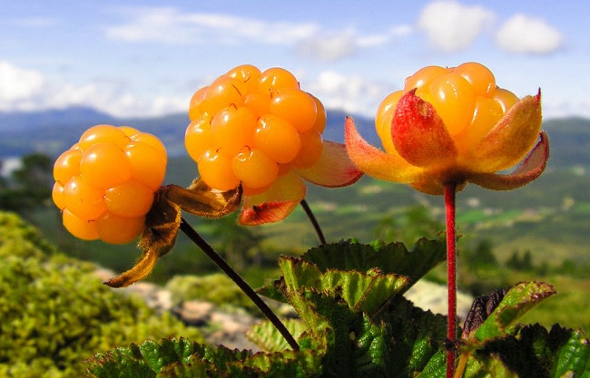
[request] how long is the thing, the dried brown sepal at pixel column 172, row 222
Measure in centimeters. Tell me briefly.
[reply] It's about 2.4 cm long.
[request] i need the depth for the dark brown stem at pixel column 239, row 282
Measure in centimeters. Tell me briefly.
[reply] 12.2 cm.
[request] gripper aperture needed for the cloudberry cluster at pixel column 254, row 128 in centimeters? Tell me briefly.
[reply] About 2.0 cm across.
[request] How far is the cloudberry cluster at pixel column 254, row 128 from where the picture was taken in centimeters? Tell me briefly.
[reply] I'd say 12.6 cm.
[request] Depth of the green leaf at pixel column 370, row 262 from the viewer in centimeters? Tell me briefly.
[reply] Depth: 13.8 cm.
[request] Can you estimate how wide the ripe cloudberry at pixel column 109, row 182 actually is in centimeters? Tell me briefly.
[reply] About 1.7 cm, judging by the image.
